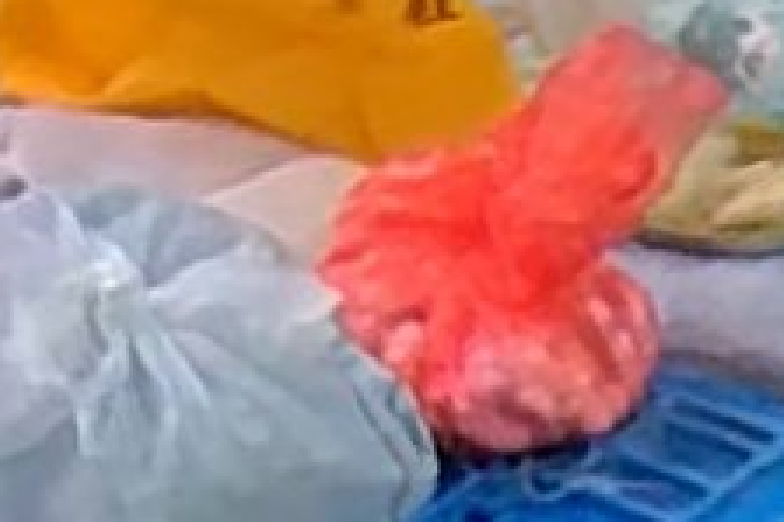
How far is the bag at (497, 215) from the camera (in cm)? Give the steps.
Edges: (340, 321), (726, 90)
Real size ≈ 17.8 cm
Size in pixels = √((726 - 340)² + (321 - 90)²) = 450 px
Focal length ≈ 2390 px
Depth = focal length · real size / size in pixels = 2390 · 17.8 / 450 = 94.5 cm
